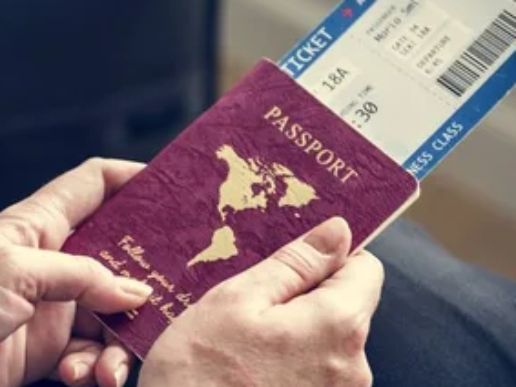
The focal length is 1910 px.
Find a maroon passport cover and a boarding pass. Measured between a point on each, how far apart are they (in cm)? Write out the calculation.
Maroon passport cover: at (239, 196), depth ≈ 86.1 cm
Boarding pass: at (418, 55), depth ≈ 85.6 cm
Gap in the image plane ≈ 10.1 cm
Depth gap = 86.1 - 85.6 = 0.5 cm
Distance = √(gap in the image plane² + depth gap²) = √(10.1² + 0.5²) = 10.1 cm
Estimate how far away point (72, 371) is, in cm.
86.2
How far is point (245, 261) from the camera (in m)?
0.858
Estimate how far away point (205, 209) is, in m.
0.863
